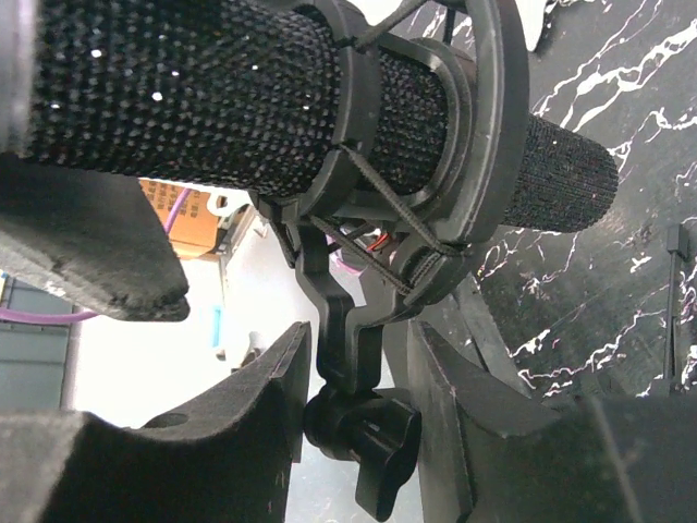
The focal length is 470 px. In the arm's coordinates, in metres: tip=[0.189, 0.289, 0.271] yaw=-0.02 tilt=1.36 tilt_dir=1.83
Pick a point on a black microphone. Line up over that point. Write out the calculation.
Black microphone: pixel (172, 89)
Where the gripper would land: (690, 377)
Gap right in the picture ≈ 0.053 m, after correcting for the viewing angle (in raw pixels, the point is left of the landing spot)
Gap up in the picture ≈ 0.018 m
Picture right, in the arm's axes = (cos(yaw), sin(yaw)) = (cos(-0.02), sin(-0.02)) = (1.000, -0.020)
Picture up, in the arm's axes = (-sin(yaw), cos(yaw)) = (0.020, 1.000)
Move = gap right * picture right + gap up * picture up = 0.053 * (1.000, -0.020) + 0.018 * (0.020, 1.000) = (0.053, 0.017) m
Goal = tip + move = (0.189, 0.289) + (0.053, 0.017) = (0.242, 0.306) m
Length of the move = sqrt(0.053^2 + 0.017^2) = 0.056 m
Lined up already (within 0.02 m)? 0.056 >= 0.02, so no
